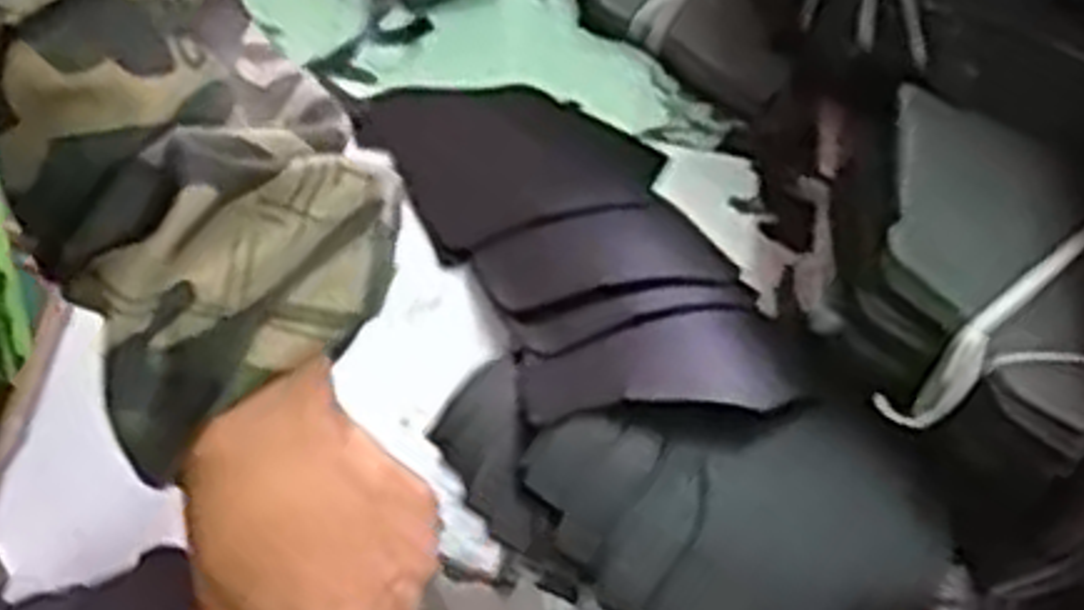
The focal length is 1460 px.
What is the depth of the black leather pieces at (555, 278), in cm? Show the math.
Endpoints: (355, 105), (811, 394)
Physical size ≈ 24.1 cm
Size in pixels = √((811 - 355)² + (394 - 105)²) = 540 px
Depth = focal length × physical size / size in pixels = 1460 × 24.1 / 540 = 65.2 cm
